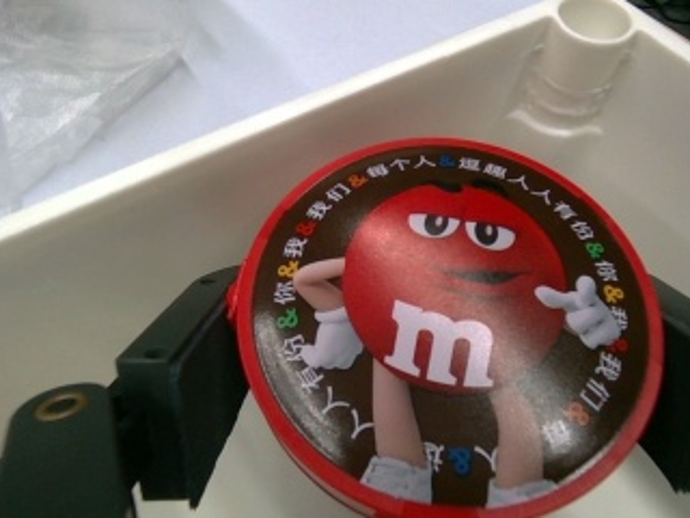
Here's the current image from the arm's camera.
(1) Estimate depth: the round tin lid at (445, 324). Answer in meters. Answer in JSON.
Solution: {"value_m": 0.060}
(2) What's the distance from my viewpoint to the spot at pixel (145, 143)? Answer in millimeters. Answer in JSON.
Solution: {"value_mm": 193}
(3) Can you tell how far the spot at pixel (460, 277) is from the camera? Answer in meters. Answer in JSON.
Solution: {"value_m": 0.063}
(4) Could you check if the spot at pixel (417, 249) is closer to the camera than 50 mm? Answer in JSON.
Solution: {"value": false}
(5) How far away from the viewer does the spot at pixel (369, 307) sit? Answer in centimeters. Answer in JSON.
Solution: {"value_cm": 6.2}
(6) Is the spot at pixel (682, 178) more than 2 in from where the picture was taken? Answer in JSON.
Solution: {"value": true}
